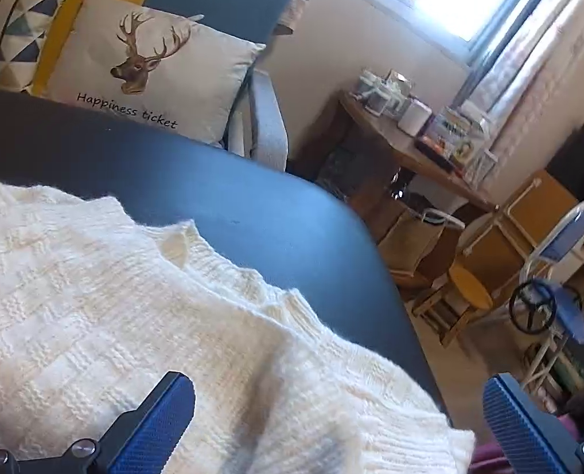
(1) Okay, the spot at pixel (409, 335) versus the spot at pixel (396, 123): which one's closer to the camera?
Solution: the spot at pixel (409, 335)
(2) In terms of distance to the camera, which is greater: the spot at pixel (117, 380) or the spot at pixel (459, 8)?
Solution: the spot at pixel (459, 8)
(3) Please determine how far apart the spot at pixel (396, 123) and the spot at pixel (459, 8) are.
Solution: 64.4 centimeters
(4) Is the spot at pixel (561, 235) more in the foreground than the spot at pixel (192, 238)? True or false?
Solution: false
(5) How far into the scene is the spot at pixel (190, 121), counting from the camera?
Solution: 80.2 centimeters
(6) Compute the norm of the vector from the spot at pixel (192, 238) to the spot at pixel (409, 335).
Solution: 24.6 centimeters
